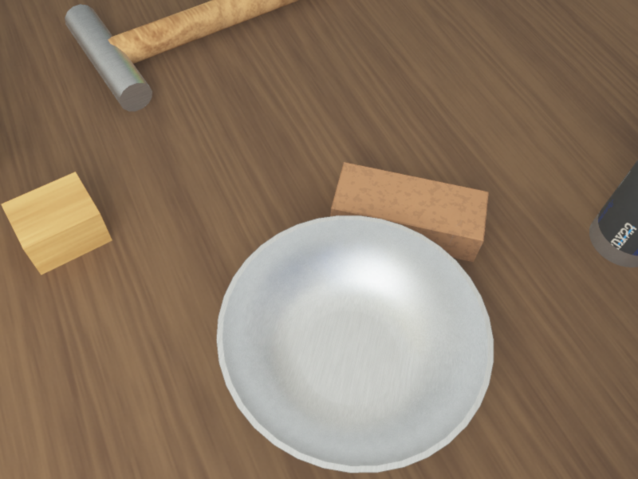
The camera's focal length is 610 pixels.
Question: distance camera the box seen at column 415, row 207
A: 406 mm B: 777 mm
Answer: A

Question: distance camera the block seen at column 57, row 223
A: 383 mm B: 95 mm C: 151 mm D: 240 mm
Answer: A

Question: distance camera pixel column 331, row 348
A: 375 mm B: 220 mm C: 129 mm
Answer: A

Question: distance camera the hammer seen at column 153, row 41
A: 847 mm B: 497 mm
Answer: B

Question: distance camera the bowl seen at column 355, row 344
A: 377 mm B: 731 mm C: 1420 mm D: 194 mm
Answer: A

Question: distance camera pixel column 45, row 254
A: 387 mm B: 224 mm
Answer: A

Question: If I'm looking through this camera, how far away is pixel column 323, row 331?
A: 381 mm B: 130 mm C: 222 mm
Answer: A

Question: distance from camera to pixel column 109, row 76?
A: 470 mm B: 322 mm
Answer: A

